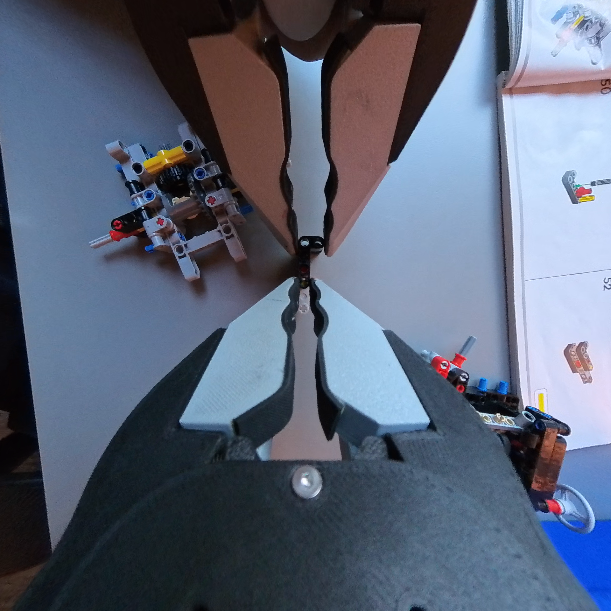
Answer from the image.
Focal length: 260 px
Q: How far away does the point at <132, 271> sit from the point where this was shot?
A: 7 in
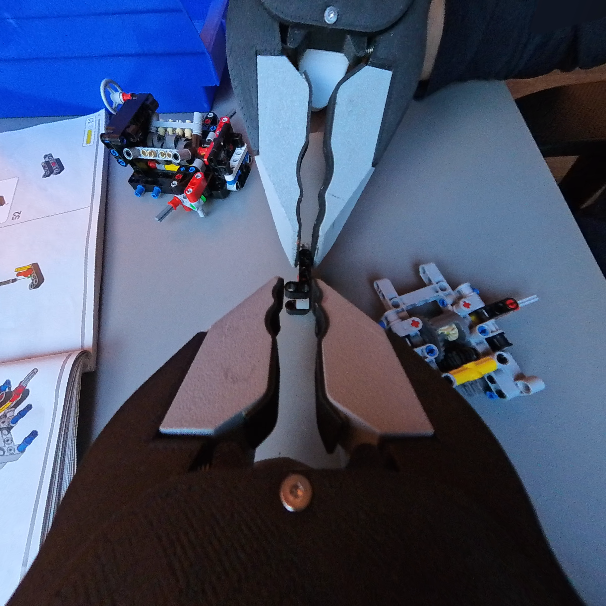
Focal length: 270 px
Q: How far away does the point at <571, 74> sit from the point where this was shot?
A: 14 in
